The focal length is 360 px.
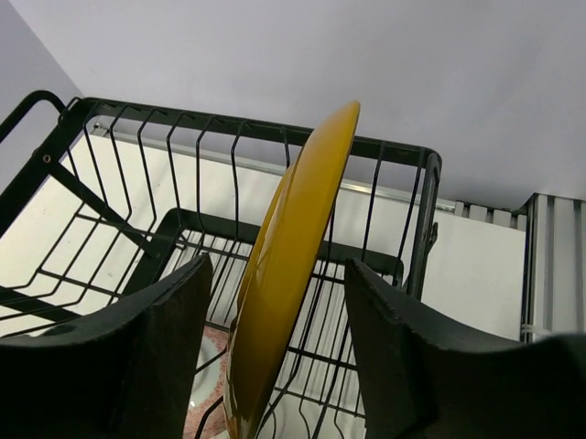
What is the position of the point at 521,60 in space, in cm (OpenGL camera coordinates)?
(21.0, 14.7, -32.3)

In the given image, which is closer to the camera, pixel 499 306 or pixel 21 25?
pixel 499 306

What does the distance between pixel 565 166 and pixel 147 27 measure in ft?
1.719

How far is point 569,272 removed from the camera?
1.330ft

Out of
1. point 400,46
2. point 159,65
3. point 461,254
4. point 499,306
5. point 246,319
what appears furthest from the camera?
point 159,65

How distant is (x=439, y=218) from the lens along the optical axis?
0.462 meters

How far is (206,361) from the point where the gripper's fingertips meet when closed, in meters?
0.224

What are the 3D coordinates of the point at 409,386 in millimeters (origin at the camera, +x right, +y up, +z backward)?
(24, -33, -71)

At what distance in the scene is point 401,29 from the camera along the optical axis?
33.6 cm

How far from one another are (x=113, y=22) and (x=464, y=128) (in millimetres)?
449

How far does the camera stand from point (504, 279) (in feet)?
1.358

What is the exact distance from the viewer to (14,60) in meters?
0.500

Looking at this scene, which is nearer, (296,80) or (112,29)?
(296,80)

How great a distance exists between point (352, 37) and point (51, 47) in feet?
1.512

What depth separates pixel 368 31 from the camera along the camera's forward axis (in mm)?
349

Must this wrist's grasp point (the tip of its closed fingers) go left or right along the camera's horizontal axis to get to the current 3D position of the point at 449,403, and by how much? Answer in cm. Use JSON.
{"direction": "right", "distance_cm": 3.1}

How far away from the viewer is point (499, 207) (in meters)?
0.490

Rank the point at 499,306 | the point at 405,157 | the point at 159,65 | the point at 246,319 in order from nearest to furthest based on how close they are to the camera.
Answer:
the point at 246,319, the point at 405,157, the point at 499,306, the point at 159,65

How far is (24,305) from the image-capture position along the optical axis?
0.267 metres

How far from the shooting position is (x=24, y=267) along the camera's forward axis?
500mm

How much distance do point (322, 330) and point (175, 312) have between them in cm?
30.9

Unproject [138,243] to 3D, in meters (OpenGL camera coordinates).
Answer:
(-0.165, -0.024, -0.386)

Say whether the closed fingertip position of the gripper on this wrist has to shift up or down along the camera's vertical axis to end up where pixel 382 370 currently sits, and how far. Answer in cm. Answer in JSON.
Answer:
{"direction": "down", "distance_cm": 2.1}

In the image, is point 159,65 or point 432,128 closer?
point 432,128

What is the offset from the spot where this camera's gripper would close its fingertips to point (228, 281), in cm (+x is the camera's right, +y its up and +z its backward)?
(-7.2, -5.5, -29.1)

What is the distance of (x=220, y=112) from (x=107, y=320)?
1.607ft

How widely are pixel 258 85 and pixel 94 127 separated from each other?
36.7 cm
